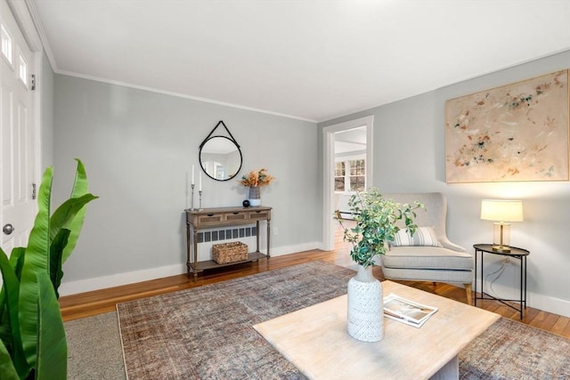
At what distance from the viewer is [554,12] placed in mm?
1848

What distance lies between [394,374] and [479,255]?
8.27ft

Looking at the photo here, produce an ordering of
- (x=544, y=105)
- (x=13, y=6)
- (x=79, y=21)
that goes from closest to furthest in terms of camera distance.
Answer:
(x=13, y=6)
(x=79, y=21)
(x=544, y=105)

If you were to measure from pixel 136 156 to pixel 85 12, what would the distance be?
62.9 inches

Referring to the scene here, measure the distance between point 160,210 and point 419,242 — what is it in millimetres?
2997

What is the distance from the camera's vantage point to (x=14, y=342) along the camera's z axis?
736 millimetres

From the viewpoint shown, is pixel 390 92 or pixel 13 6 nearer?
pixel 13 6

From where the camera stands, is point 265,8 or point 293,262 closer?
point 265,8

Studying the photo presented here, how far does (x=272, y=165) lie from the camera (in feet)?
14.1

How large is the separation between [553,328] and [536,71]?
2193mm

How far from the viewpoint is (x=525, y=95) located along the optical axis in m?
2.52

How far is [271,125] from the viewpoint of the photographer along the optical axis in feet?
14.1

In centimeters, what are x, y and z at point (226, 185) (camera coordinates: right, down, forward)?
(-83, -6, 389)

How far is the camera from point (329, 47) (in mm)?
2312

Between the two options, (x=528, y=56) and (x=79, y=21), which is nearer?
(x=79, y=21)

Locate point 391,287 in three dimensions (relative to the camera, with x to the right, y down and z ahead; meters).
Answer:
(0.76, 0.70, 1.95)

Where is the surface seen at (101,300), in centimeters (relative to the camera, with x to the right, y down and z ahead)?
(-180, 108, 269)

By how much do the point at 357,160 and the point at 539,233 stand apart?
6.16m

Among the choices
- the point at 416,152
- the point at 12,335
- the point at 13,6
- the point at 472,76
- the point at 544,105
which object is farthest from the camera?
the point at 416,152

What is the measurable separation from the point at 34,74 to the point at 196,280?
2394mm

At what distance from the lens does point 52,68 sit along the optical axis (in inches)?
105

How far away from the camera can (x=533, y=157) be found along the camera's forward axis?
2.48 m

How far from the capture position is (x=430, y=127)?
3287mm
